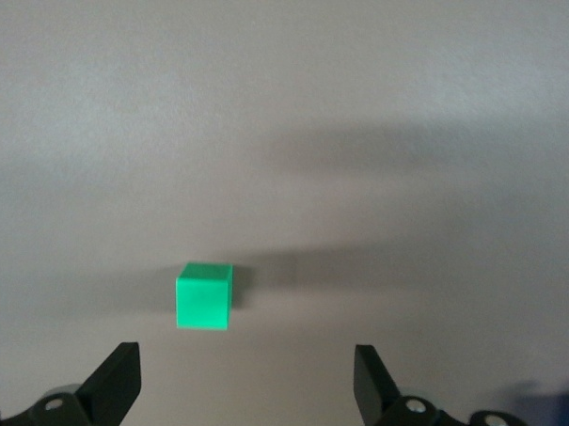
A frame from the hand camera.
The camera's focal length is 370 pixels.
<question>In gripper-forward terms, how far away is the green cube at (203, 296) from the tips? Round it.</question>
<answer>7 cm.</answer>
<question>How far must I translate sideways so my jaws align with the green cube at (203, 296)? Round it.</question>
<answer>Left by 3 cm.</answer>
